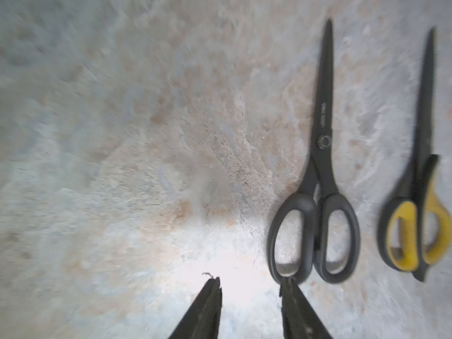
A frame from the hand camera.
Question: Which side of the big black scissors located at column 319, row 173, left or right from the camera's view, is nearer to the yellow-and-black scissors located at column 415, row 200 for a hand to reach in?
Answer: right

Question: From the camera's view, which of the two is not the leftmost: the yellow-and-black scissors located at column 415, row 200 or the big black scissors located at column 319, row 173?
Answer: the yellow-and-black scissors

